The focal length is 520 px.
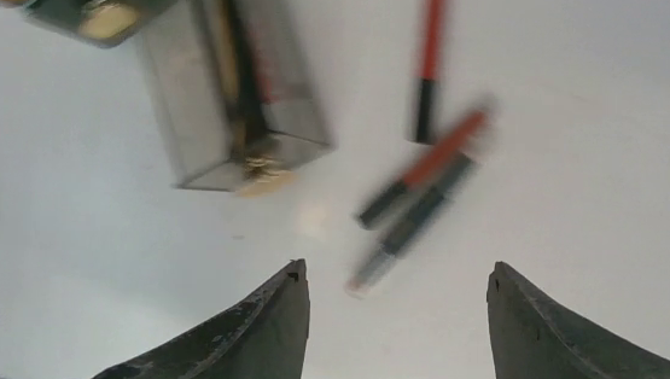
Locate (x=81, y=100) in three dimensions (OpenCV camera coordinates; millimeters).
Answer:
(-209, -73, 468)

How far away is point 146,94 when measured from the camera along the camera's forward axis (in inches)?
17.04

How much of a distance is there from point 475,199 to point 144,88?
11.00 inches

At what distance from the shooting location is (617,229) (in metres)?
0.263

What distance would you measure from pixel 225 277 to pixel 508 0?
0.264 metres

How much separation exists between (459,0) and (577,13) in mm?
71

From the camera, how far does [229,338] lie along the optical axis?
9.3 centimetres

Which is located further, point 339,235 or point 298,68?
point 298,68

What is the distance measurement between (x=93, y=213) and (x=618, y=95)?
400mm

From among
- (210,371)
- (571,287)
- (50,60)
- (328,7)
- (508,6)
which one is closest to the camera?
(210,371)

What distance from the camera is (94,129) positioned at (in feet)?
1.499

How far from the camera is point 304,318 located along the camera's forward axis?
0.141m

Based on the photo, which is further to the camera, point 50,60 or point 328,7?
point 50,60

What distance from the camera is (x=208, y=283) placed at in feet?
1.277

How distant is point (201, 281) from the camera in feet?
1.288

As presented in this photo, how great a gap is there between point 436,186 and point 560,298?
94 mm

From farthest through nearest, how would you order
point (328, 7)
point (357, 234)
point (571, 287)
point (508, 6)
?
point (328, 7), point (357, 234), point (508, 6), point (571, 287)

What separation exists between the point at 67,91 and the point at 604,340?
49.0 cm

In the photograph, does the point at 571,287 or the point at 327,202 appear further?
the point at 327,202

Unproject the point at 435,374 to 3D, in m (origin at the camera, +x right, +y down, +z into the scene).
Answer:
(0.060, 0.112, 0.304)

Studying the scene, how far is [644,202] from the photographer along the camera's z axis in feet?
0.844

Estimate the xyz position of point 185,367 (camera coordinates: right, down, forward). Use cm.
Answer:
(-2.2, 2.7, 8.0)

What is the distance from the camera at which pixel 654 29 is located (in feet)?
0.860
